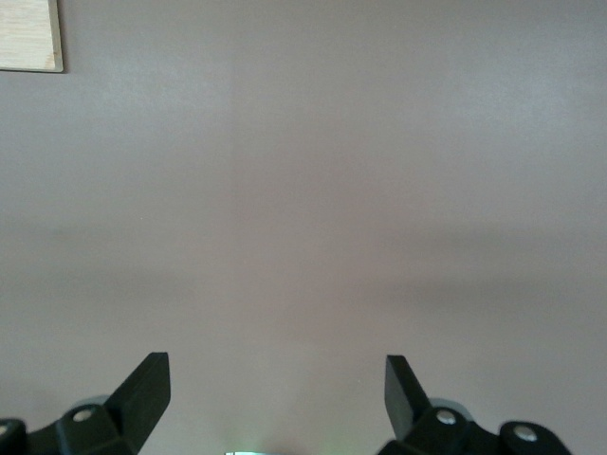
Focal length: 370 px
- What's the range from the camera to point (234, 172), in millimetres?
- 532 millimetres
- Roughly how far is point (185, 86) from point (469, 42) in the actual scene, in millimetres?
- 387 millimetres
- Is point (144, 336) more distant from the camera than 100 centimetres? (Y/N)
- N
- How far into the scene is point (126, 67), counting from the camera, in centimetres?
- 50.6 centimetres
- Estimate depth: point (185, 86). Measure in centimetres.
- 50.8 centimetres
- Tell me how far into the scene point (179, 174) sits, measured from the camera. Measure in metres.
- 0.535 metres
